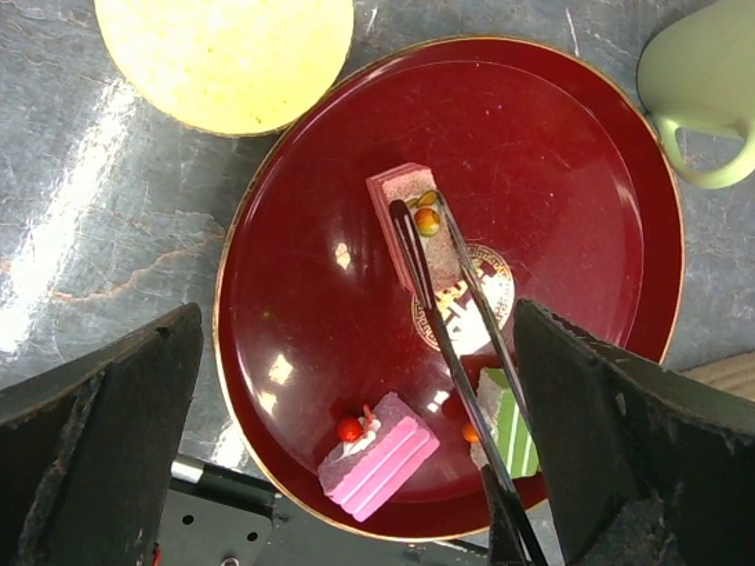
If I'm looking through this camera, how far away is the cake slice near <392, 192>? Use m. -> 0.27 m
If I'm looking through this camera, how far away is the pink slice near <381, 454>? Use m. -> 0.31 m
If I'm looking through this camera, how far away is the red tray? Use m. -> 0.31 m
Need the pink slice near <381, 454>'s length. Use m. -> 0.07 m
